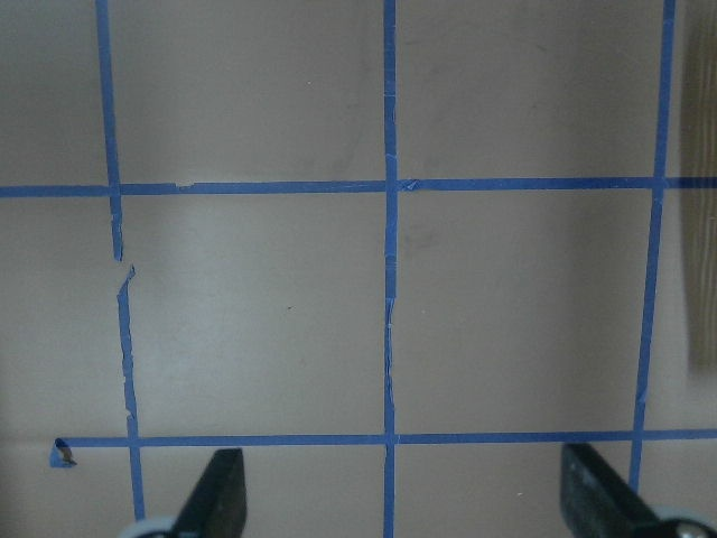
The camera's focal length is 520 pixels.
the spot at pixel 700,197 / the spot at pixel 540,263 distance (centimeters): 15
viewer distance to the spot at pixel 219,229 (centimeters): 47
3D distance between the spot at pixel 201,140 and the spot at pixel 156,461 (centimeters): 31
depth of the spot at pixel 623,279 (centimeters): 47
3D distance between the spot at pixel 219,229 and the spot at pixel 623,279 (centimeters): 37
